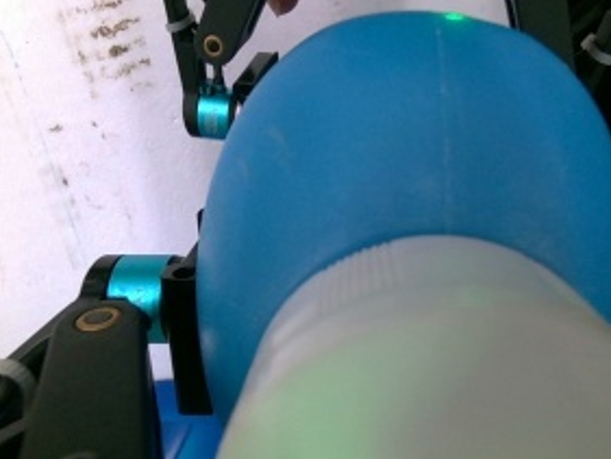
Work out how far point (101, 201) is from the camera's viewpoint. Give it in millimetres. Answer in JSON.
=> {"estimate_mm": 297}
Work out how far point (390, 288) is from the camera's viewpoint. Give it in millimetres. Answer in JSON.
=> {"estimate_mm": 67}
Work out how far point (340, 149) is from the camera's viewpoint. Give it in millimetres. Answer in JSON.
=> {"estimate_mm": 81}
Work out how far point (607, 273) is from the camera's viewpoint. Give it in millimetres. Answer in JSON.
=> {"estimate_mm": 85}
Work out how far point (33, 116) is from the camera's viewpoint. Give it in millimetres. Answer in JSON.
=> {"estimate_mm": 282}
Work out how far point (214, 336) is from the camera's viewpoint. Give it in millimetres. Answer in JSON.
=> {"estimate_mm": 96}
